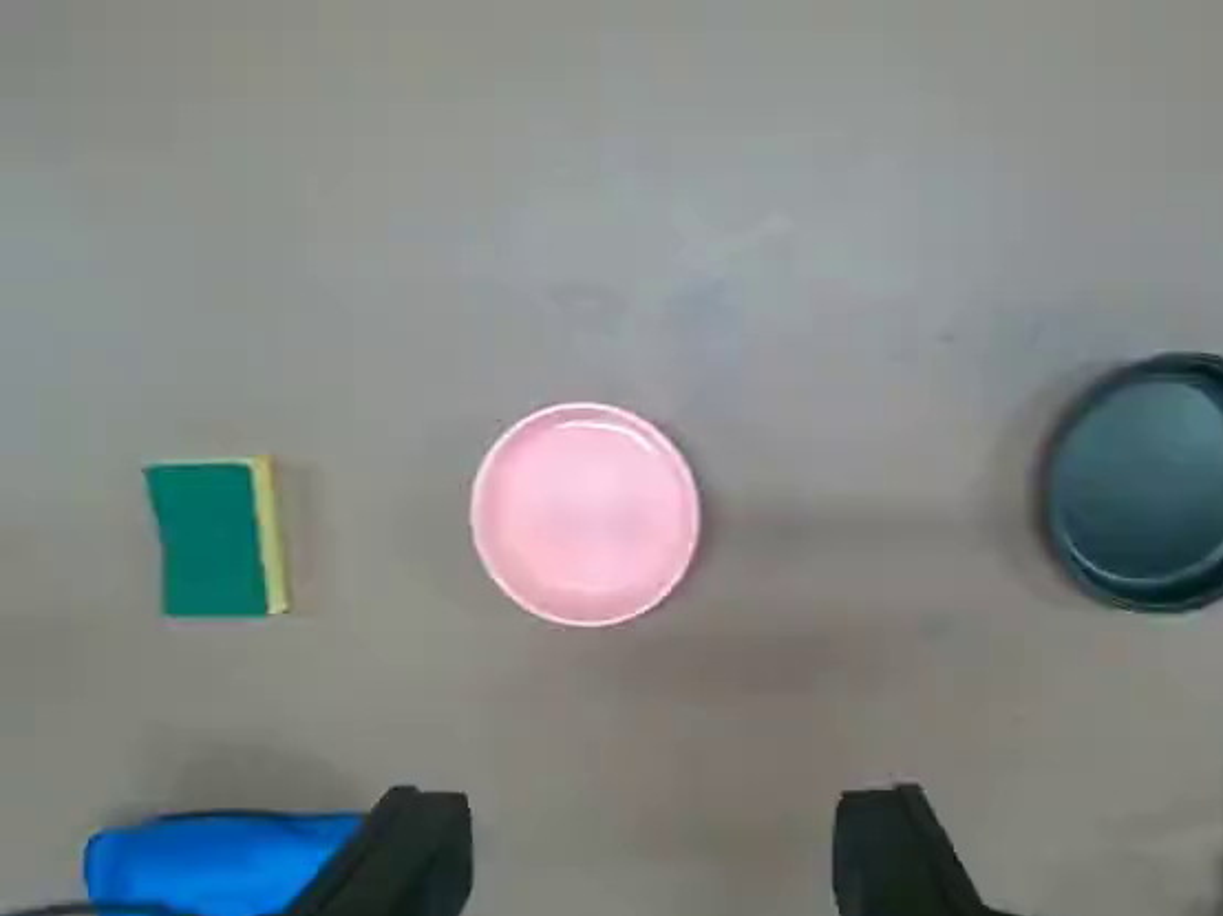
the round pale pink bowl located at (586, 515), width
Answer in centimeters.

13.7 cm.

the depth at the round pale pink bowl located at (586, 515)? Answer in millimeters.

545 mm.

